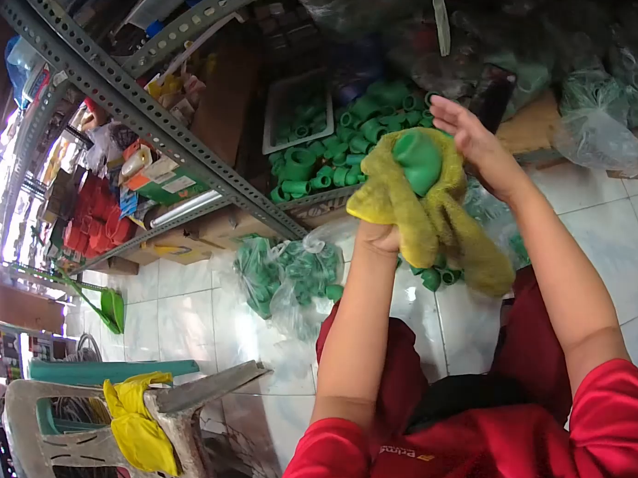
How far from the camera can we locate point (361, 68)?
0.61 m

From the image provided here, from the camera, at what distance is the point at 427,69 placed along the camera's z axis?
0.55 metres

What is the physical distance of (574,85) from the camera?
384 mm

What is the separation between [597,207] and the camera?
0.63 m

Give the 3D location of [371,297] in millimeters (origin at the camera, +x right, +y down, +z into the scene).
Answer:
(62, 71, 334)

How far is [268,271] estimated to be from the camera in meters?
0.88

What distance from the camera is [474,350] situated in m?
0.66

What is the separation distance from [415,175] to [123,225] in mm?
905

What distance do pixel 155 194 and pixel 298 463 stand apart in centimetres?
75.3

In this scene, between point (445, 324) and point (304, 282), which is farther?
point (304, 282)

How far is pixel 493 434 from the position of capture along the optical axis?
7.69 inches

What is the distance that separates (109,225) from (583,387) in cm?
118.2

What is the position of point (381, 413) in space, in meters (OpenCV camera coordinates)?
(0.083, 0.260, 0.359)

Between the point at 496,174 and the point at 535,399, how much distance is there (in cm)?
34.3

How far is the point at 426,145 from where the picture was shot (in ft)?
0.89

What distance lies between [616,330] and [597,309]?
50 mm

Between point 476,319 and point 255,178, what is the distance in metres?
0.72

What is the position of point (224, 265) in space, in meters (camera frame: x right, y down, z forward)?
(-0.343, 0.095, 0.985)

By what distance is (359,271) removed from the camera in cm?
35.4
